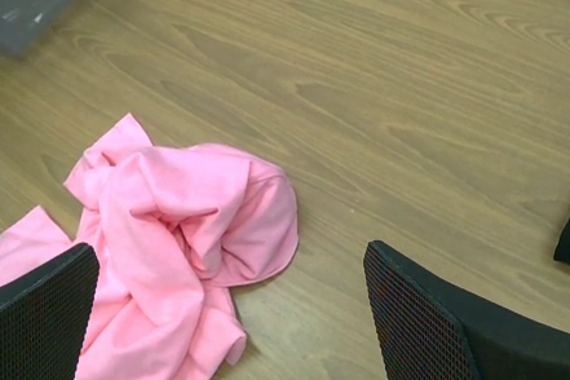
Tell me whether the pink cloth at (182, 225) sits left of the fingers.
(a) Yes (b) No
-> (a)
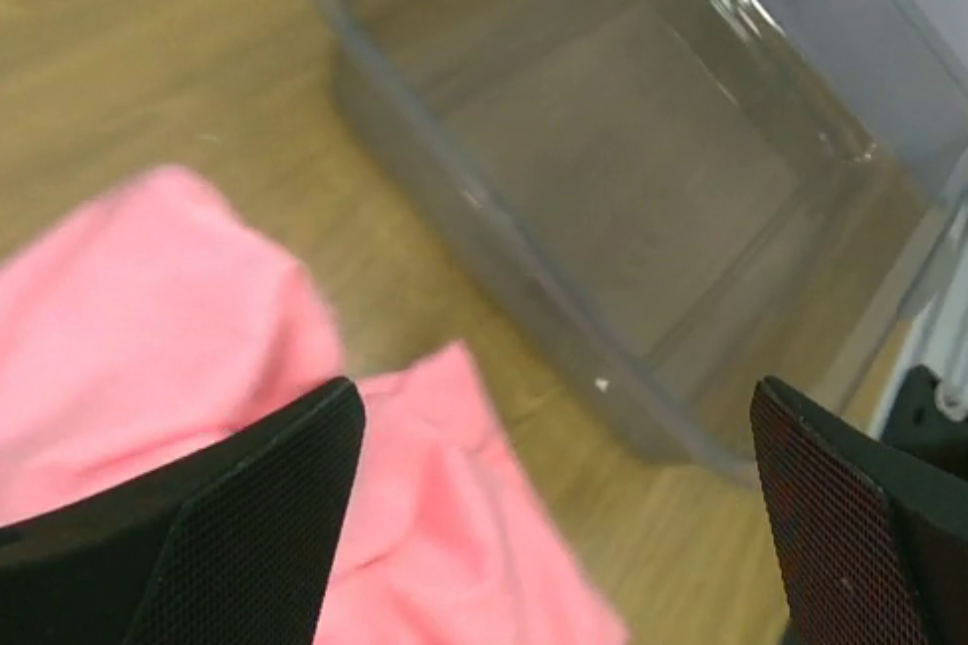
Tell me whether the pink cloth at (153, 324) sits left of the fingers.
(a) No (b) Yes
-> (b)
